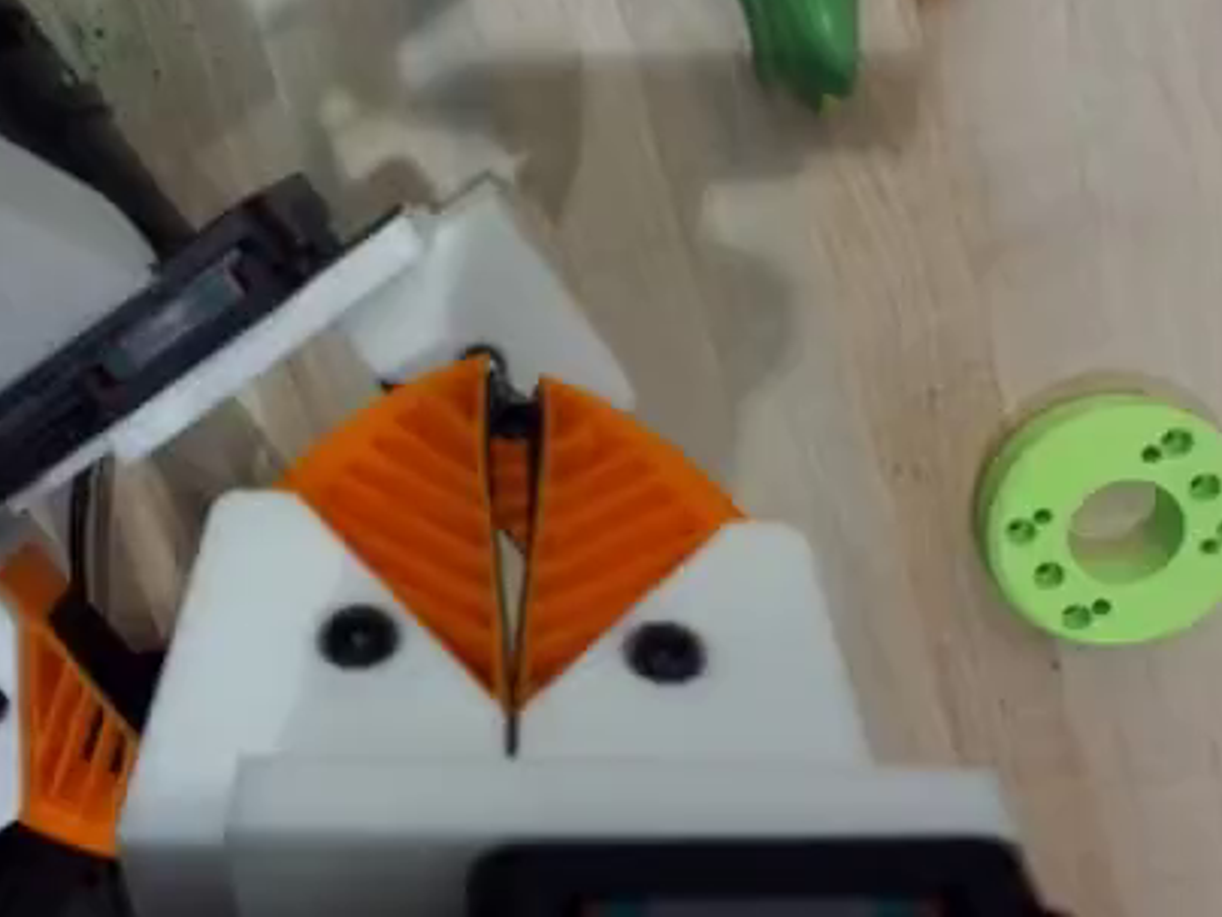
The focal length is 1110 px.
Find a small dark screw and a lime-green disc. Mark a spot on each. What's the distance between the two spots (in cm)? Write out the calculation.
Small dark screw: at (361, 631), depth ≈ 13.9 cm
Lime-green disc: at (1114, 497), depth ≈ 38.9 cm
Difference across the image ≈ 23.9 cm
Depth difference = 38.9 - 13.9 = 25.0 cm
Straight-line distance = √(difference across the image² + depth difference²) = √(23.9² + 25.0²) = 34.6 cm
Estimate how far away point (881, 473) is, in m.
0.396
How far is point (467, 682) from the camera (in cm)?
13.2
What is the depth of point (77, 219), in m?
0.185
